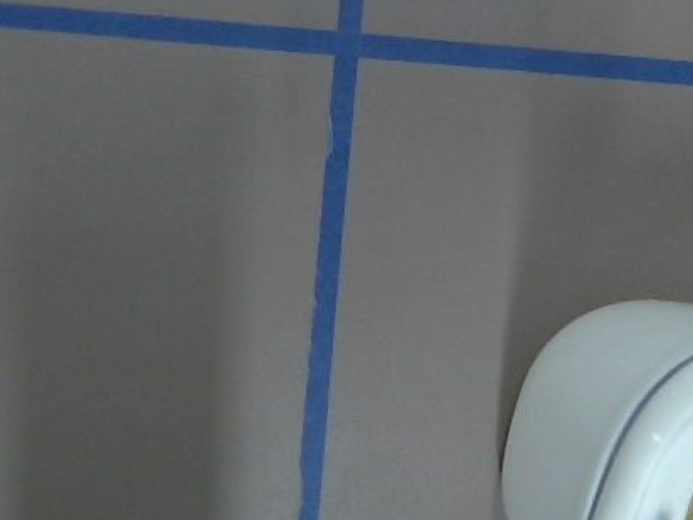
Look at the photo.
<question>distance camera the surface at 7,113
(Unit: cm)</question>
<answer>32 cm</answer>
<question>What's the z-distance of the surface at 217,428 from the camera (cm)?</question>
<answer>33 cm</answer>
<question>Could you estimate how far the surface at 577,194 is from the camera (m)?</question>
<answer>0.33 m</answer>
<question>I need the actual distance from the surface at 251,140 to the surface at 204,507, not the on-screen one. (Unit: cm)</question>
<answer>16 cm</answer>
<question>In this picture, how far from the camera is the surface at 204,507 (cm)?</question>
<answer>34 cm</answer>
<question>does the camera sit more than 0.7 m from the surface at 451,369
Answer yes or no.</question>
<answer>No</answer>
